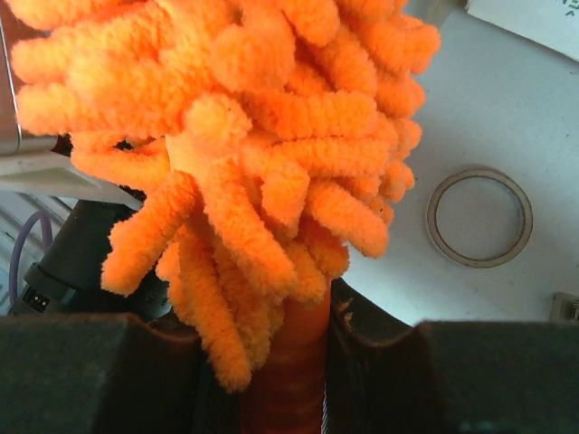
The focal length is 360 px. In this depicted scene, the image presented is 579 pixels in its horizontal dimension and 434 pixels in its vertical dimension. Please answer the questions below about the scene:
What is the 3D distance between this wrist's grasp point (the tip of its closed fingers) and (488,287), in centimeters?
26.1

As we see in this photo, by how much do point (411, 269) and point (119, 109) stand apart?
31.7cm

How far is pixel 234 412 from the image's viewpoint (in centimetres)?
8.7

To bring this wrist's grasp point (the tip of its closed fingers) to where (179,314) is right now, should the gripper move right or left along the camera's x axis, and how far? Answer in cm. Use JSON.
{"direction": "left", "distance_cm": 2.3}

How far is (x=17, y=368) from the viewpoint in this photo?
1.25 inches

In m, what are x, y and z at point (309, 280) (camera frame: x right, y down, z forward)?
(0.005, 0.013, 0.078)

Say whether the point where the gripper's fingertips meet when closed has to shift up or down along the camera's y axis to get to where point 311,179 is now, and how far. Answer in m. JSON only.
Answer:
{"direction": "up", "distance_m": 0.026}

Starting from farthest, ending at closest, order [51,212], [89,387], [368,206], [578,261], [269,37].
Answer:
[51,212] → [578,261] → [368,206] → [269,37] → [89,387]

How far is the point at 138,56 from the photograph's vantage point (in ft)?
0.206

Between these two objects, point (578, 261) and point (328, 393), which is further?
point (578, 261)

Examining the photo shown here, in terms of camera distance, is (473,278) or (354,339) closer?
(354,339)

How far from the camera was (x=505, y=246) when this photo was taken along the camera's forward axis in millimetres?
330

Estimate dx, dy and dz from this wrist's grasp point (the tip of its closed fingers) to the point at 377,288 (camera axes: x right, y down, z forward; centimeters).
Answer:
(8.5, 4.7, 18.7)

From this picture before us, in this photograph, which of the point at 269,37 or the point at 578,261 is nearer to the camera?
the point at 269,37

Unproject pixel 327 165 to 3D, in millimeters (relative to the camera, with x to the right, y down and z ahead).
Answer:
(8, -11, 73)

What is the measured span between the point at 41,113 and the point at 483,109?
1.230 feet

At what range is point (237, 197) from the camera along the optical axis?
0.070m

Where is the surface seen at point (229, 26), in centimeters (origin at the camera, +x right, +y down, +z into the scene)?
(-1.0, -3.4, 6.2)

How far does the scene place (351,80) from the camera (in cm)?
7.4

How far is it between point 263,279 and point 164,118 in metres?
0.034

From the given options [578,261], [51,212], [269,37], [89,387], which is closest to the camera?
[89,387]

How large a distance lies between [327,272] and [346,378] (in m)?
0.025

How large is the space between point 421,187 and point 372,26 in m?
0.288

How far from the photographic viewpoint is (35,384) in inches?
1.21

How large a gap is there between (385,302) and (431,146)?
0.513ft

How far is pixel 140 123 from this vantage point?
0.208 ft

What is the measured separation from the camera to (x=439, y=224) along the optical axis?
33.8 centimetres
